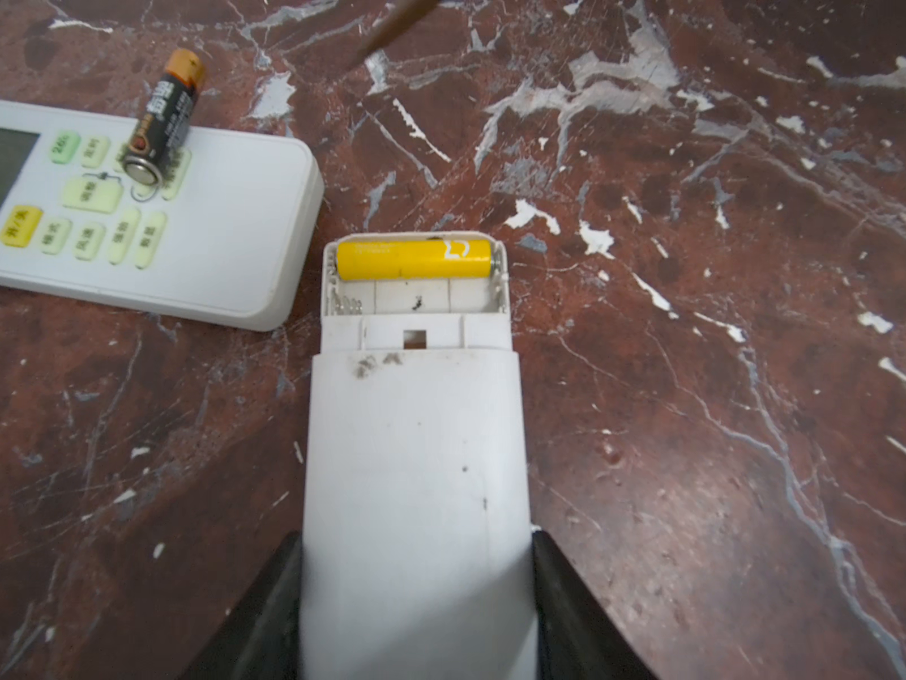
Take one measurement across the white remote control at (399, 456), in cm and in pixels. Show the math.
Physical size: about 5.1 cm
Opposite edges: (307, 456), (526, 456)
Apparent size = 526 - 307 = 219 px
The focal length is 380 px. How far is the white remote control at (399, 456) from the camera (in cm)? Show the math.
Distance = focal length * physical size / apparent size = 380 * 5.1 / 219 = 8.8 cm
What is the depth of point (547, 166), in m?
0.130
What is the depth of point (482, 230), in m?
0.124
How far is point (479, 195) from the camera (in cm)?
12.7
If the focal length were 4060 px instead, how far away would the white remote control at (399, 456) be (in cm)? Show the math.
Distance = focal length * physical size / apparent size = 4060 * 5.1 / 219 = 94.5 cm
